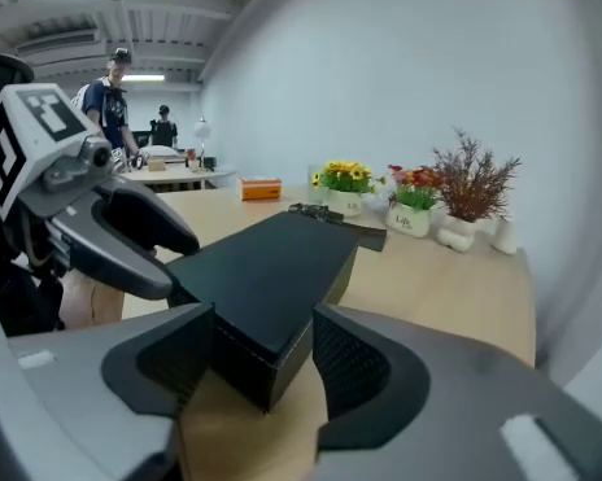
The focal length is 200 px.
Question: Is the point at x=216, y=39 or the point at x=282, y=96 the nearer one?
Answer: point at x=282, y=96

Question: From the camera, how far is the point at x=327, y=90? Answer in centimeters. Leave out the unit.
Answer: 100.8

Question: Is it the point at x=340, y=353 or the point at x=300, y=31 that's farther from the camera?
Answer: point at x=300, y=31

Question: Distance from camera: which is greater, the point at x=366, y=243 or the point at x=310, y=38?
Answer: point at x=310, y=38

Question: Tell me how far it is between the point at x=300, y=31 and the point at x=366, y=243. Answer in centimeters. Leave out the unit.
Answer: 161.2

